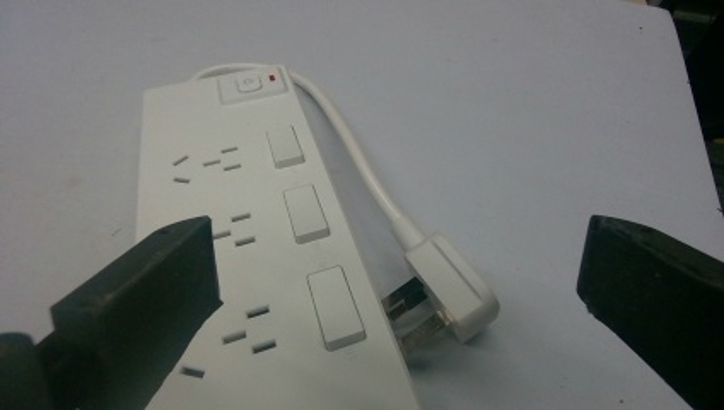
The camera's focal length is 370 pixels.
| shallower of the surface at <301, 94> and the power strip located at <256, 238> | the power strip located at <256, 238> |
